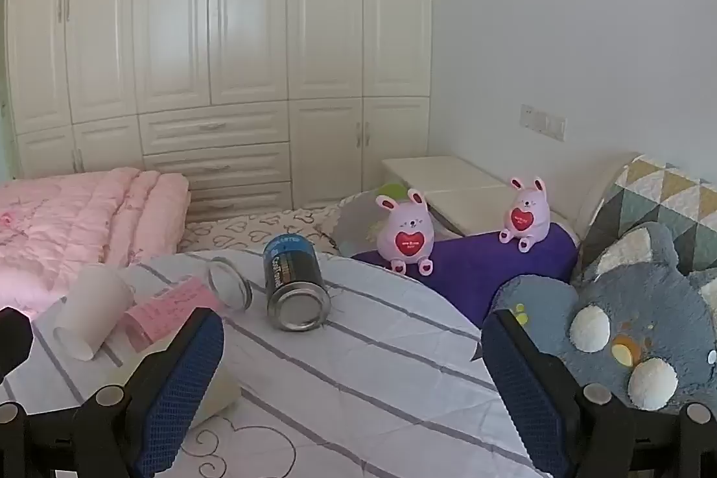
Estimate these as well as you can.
Which half of the picture (left or right) would you mask so that the beige cup at (218, 397) disappears? Return JSON. Answer: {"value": "left"}
To push the beige cup at (218, 397) toward the grey plush bear at (649, 330), which side of the beige cup at (218, 397) does my hand go on, left or right, from the camera's view? Return JSON. Answer: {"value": "left"}
If this photo were turned upside down, would the grey plush bear at (649, 330) show up to the left or right of the can at (293, 285)? Return JSON. Answer: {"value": "left"}
